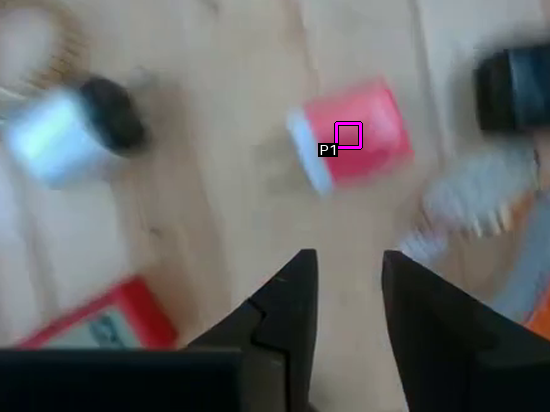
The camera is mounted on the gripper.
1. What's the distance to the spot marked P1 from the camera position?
about 129 millimeters
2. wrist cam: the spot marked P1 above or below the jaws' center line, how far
up by 29 millimeters
